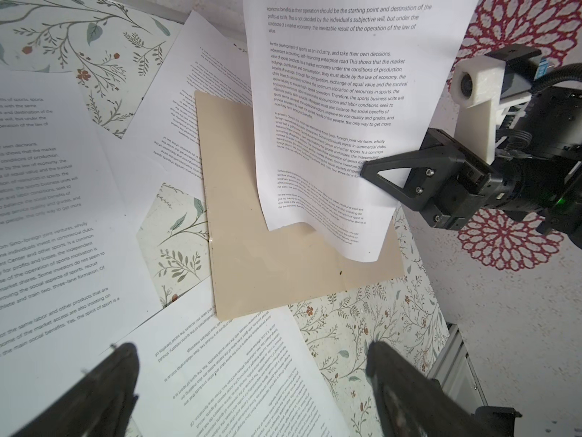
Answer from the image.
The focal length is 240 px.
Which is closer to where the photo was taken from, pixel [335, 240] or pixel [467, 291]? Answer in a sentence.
Pixel [335, 240] is closest.
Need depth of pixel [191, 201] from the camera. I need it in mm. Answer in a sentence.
That's 297 millimetres.
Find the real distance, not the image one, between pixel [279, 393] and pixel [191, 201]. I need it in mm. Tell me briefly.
Estimated: 256 millimetres.
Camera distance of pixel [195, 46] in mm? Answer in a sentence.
I'd estimate 368 millimetres.
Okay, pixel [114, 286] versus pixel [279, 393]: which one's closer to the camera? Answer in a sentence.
I'd say pixel [114, 286].
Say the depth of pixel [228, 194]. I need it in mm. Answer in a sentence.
Pixel [228, 194] sits about 337 millimetres away.
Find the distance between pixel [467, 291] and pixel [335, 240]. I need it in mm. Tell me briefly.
Looks like 546 millimetres.
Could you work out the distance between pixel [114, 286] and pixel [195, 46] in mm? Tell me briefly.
Estimated: 352 millimetres.
